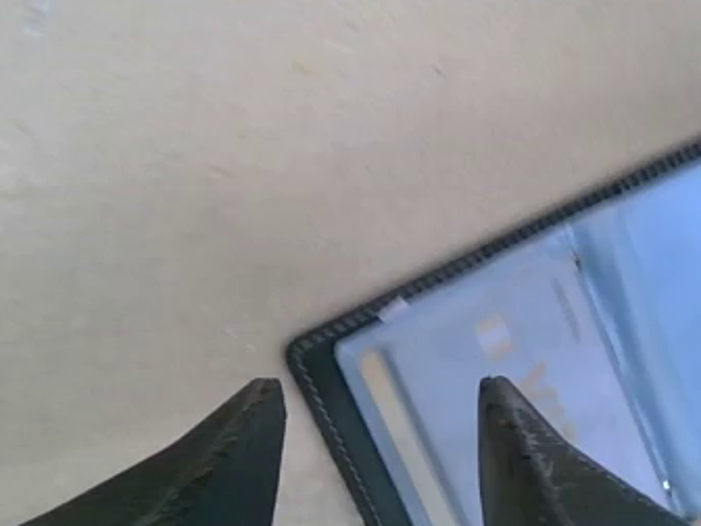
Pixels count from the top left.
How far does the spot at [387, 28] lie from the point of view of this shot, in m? 0.207
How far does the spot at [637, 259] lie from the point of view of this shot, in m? 0.217
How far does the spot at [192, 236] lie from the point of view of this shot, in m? 0.204
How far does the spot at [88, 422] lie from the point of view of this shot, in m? 0.203
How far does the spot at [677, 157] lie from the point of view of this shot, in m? 0.221
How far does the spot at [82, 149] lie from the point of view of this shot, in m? 0.198
